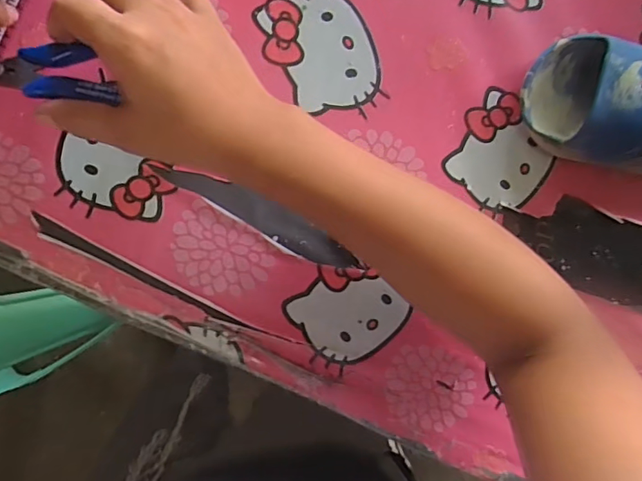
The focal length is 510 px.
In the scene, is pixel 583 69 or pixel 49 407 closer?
pixel 583 69

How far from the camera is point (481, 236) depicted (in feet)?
0.902

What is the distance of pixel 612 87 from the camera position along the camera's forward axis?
1.035 feet

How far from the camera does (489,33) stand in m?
0.353

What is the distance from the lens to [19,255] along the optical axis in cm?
32.7

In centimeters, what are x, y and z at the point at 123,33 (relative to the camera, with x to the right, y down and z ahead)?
(-8.9, -9.5, 23.7)

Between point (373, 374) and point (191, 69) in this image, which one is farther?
point (373, 374)

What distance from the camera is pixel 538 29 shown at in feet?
1.168

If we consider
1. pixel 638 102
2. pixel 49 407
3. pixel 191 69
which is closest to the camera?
pixel 191 69

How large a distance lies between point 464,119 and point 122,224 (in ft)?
0.792

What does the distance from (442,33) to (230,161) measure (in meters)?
0.190

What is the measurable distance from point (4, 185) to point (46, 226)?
0.116 ft

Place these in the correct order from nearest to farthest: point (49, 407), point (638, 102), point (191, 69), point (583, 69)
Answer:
point (191, 69) → point (638, 102) → point (583, 69) → point (49, 407)

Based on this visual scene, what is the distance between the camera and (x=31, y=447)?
1155 mm

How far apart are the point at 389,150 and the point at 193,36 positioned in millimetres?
152

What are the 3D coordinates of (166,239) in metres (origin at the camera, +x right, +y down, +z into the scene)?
(-0.100, -0.001, 0.336)

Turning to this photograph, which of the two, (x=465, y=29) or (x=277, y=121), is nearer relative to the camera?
(x=277, y=121)

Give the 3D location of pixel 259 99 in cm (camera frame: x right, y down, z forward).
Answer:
(-3.1, -7.2, 26.1)

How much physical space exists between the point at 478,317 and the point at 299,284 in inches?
4.82

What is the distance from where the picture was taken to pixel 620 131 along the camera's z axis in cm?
31.9

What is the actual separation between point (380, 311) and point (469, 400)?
0.306ft

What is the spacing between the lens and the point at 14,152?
326 millimetres

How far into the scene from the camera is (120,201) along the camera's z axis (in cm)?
33.3
